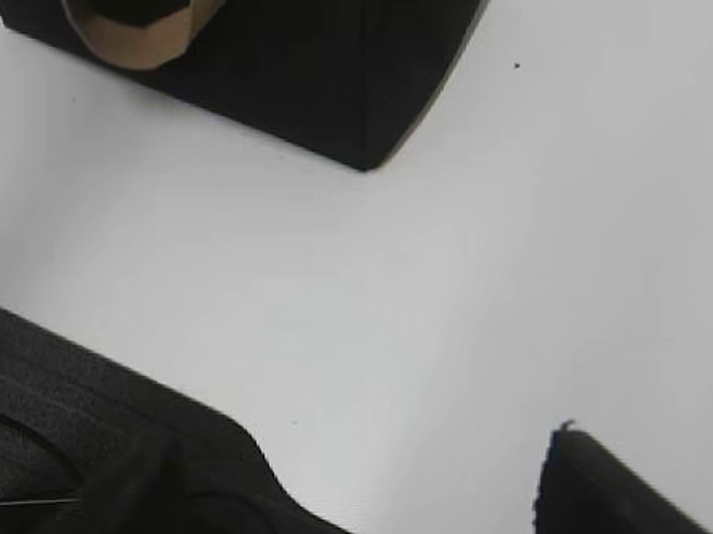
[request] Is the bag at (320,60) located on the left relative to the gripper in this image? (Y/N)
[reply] Y
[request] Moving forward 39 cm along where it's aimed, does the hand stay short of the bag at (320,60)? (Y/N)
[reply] N
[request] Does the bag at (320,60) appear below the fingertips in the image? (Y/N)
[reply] N
